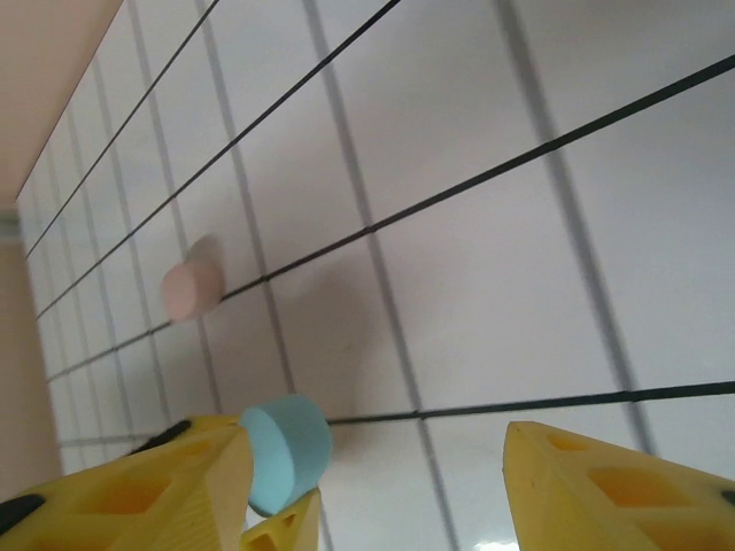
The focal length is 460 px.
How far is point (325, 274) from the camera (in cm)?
27.0
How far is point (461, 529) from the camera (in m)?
0.221
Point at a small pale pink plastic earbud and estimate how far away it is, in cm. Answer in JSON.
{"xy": [192, 287], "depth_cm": 33.2}
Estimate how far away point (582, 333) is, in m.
0.177
